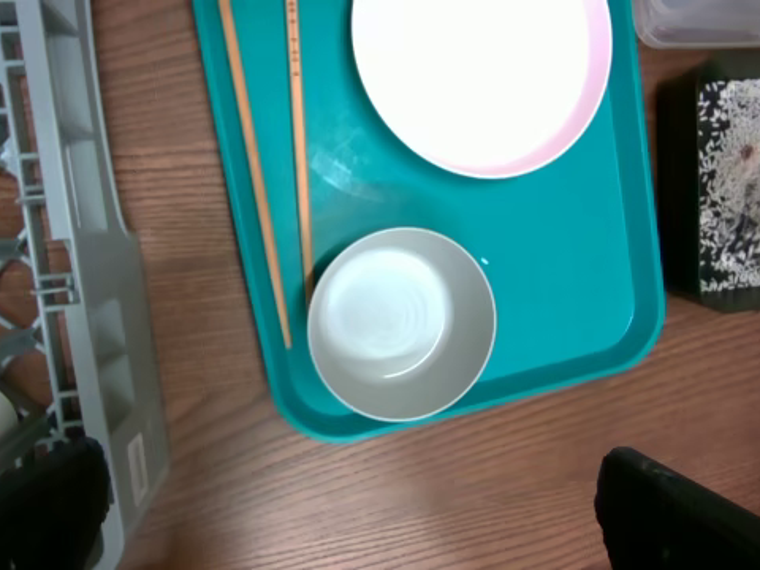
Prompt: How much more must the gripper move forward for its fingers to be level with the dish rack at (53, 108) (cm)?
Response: 16.2 cm

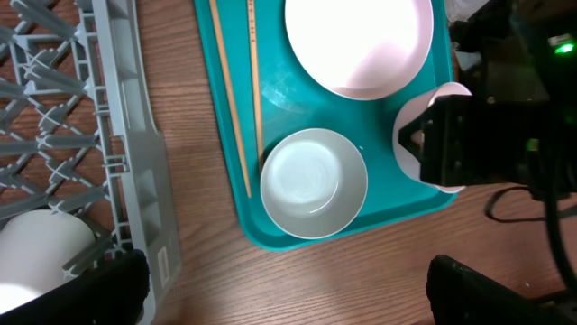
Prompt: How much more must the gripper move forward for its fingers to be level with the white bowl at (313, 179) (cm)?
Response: 24.4 cm

